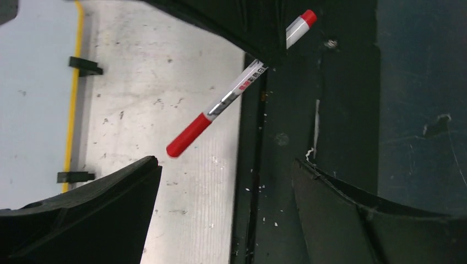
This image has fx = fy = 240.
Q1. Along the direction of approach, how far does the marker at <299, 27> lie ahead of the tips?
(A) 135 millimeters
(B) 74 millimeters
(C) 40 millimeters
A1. (B)

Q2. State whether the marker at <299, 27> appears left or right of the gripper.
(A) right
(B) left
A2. (A)

